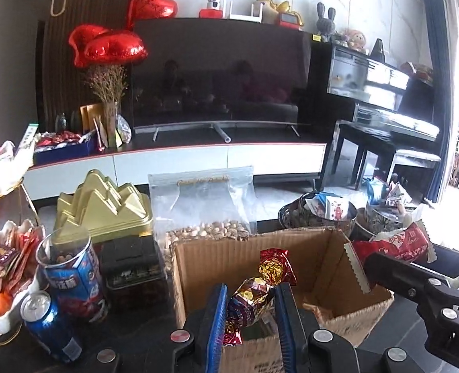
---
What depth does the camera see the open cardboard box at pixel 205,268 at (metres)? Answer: 0.319
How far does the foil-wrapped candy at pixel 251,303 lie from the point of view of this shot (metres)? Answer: 0.113
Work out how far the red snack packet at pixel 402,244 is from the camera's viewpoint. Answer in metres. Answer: 0.125
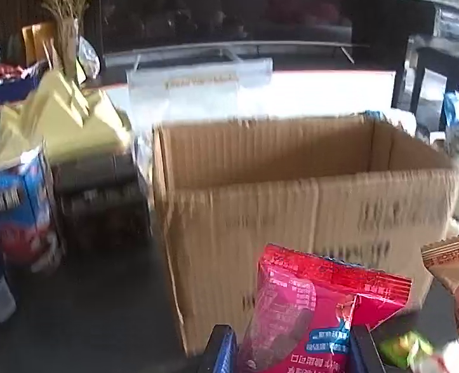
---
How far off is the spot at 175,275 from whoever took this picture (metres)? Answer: 0.260
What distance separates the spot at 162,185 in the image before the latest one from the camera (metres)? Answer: 0.449
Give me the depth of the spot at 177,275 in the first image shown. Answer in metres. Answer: 0.273
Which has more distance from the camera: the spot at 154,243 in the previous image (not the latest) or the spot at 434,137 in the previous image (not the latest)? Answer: spot at 434,137 in the previous image (not the latest)
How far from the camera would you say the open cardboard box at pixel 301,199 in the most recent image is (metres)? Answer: 0.245
